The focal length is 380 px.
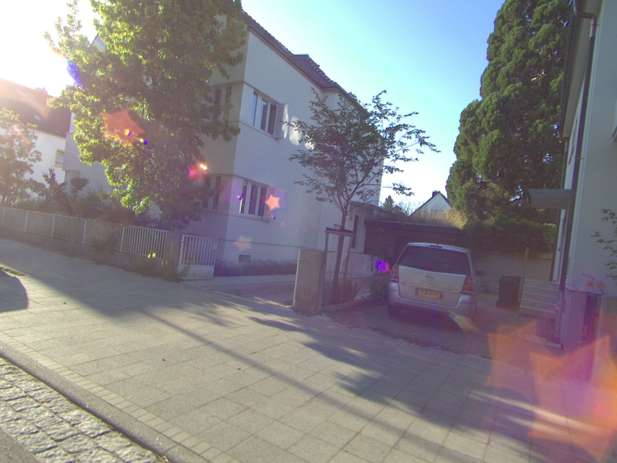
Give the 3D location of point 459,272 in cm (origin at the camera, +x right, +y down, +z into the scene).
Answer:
(281, 73, 709)

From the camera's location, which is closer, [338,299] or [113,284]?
[113,284]

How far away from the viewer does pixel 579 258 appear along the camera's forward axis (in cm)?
740

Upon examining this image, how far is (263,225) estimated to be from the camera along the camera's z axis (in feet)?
45.0

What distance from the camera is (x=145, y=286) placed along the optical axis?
8177 mm

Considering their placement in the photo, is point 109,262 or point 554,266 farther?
point 554,266

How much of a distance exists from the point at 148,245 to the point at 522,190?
22.2 metres

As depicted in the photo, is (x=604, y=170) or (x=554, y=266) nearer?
(x=604, y=170)

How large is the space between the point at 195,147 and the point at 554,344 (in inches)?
373

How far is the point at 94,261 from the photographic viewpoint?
10801 mm

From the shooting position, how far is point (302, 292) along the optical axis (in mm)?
7312

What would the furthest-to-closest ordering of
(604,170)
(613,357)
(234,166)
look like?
(234,166), (604,170), (613,357)

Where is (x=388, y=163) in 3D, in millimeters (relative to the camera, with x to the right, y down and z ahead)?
(1698, -1380, 8139)

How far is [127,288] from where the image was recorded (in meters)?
7.71

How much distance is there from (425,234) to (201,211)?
12.5 metres

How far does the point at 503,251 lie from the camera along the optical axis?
734 inches

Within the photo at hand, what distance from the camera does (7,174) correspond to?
55.2 ft

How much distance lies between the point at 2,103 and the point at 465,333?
39667 mm

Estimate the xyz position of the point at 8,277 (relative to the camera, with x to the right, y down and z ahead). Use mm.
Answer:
(-5778, 861, 7321)

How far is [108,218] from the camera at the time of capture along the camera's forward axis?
1074cm

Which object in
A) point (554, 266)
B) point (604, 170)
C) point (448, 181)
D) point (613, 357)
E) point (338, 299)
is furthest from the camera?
point (448, 181)

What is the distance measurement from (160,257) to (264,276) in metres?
4.18

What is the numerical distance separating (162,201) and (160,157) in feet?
6.88
